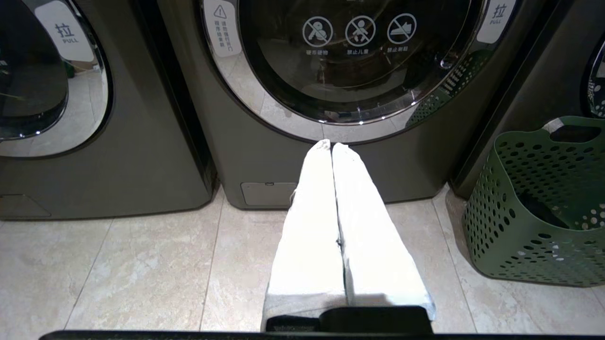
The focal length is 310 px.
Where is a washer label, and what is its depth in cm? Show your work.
Location: (228, 33)
Edges: (207, 29), (236, 24)
Size in the image = sqrt((236 - 207)^2 + (29 - 24)^2) = 29 px
Actual size ≈ 5.0 cm
Distance from the camera = focal length * actual size / size in the image = 310 * 5.0 / 29 = 53.4 cm
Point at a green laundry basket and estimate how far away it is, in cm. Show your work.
Location: (542, 174)
Edges: (533, 131), (533, 281)
Size in the image = 281 - 131 = 150 px
Actual size ≈ 37.0 cm
Distance from the camera = focal length * actual size / size in the image = 310 * 37.0 / 150 = 76.5 cm
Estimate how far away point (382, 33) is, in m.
0.547
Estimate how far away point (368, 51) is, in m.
0.572
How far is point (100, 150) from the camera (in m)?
0.726
